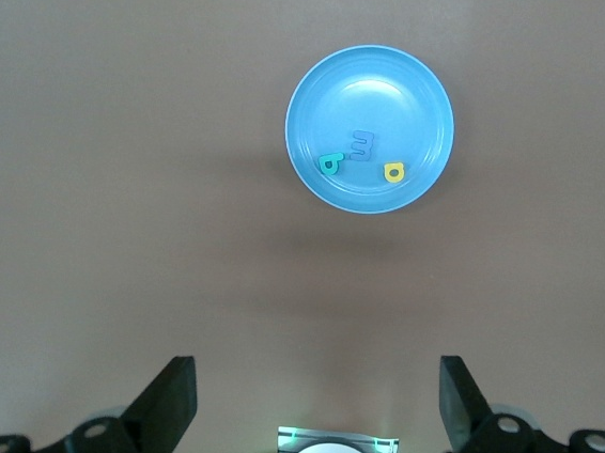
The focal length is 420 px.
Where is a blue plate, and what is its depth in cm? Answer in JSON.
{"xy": [369, 123], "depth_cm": 50.2}
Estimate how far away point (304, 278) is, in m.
0.574
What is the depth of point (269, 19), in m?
0.472
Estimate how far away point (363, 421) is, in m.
0.652
